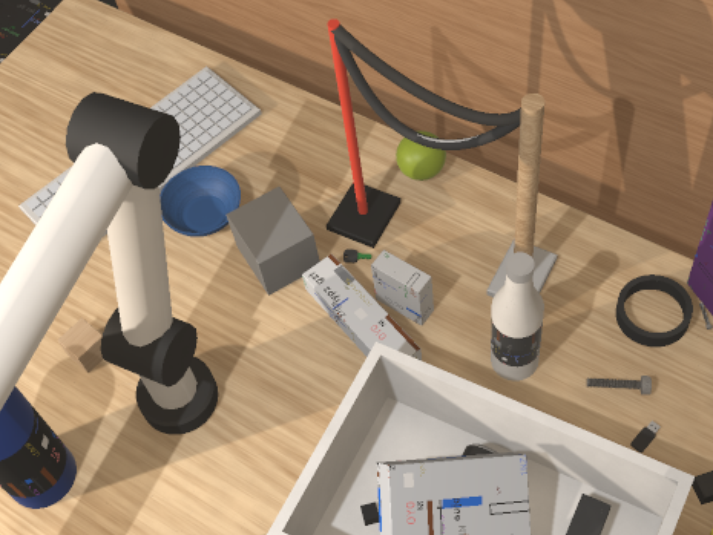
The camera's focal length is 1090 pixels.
Q1. Find the depth of the bowl near (200, 200). (in m) Number only.
A1. 1.56

Q2. Find the depth of the box near (356, 308). (in m) Number only.
A2. 1.40

Q3. Find the depth of the bottle near (517, 321). (in m) Number only.
A3. 1.25

Q4. Find the depth of the surface at (221, 101). (in m) Number only.
A4. 1.64

Q5. Find the depth of the surface at (34, 219). (in m) Number only.
A5. 1.56

Q6. Find the depth of the surface at (390, 287). (in m) Number only.
A6. 1.39

Q7. what is distance of the surface at (229, 161) to the camera
(in m) Number only.
A7. 1.60

